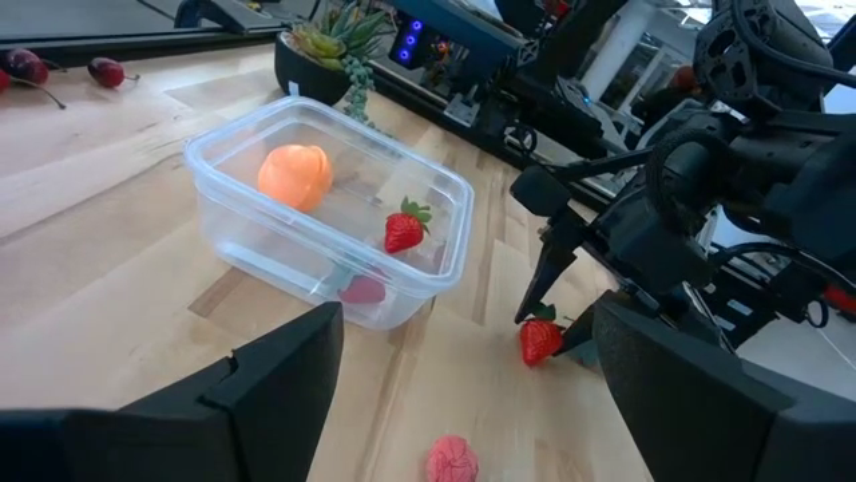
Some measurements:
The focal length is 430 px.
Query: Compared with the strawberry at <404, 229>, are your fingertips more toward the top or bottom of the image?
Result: The fingertips are nearer the bottom of the image than the strawberry at <404, 229>.
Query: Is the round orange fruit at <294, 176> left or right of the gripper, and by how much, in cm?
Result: Close to 11 cm to the left.
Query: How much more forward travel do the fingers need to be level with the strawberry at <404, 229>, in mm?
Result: The strawberry at <404, 229> is 219 mm ahead.
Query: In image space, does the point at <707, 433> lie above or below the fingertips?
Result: The point at <707, 433> appears below the fingertips in the camera image.
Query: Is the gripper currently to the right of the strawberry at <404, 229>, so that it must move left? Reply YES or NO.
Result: YES
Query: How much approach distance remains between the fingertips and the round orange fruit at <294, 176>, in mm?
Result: Approx. 215 mm.
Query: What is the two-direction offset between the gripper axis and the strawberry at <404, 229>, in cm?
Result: Shift 3 cm to the left and 5 cm down.
